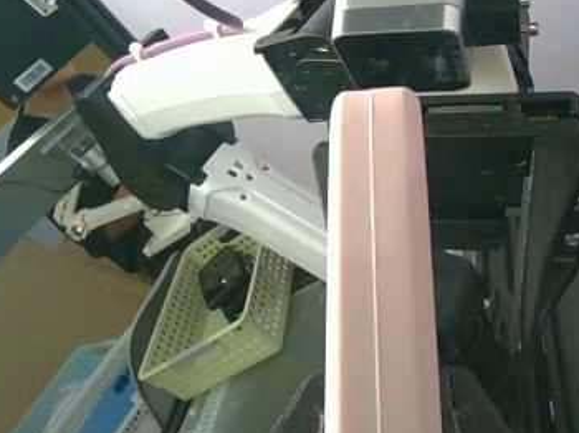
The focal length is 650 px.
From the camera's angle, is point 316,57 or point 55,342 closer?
point 316,57

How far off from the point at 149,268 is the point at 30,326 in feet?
5.662

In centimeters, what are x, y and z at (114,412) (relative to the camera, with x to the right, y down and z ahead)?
(-32.2, 36.6, 128.2)

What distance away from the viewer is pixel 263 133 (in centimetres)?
87.4

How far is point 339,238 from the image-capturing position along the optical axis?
77 mm

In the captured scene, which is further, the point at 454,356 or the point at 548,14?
the point at 548,14

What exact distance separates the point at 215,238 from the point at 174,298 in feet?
0.427

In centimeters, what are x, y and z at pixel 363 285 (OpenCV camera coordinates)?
(0.8, 0.8, 7.3)

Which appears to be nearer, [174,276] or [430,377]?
[430,377]

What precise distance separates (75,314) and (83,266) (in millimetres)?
282

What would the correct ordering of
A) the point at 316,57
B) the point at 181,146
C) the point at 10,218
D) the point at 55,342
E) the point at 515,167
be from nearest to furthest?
the point at 515,167 < the point at 316,57 < the point at 181,146 < the point at 10,218 < the point at 55,342

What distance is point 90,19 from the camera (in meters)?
0.800

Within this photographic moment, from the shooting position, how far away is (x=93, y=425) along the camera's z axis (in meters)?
1.287

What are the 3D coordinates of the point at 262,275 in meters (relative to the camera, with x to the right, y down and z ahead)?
(-0.036, 0.083, 0.944)

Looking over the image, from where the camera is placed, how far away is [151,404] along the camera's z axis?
1058 mm

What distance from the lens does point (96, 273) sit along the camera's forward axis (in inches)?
131.87

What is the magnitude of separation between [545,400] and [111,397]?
0.965m

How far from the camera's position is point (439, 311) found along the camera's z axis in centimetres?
51.5

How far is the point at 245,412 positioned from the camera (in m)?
0.857

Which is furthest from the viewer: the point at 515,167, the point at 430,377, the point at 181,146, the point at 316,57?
the point at 181,146

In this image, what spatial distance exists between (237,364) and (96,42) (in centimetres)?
46.2

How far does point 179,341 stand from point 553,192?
880 millimetres

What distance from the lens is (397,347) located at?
7.0 cm
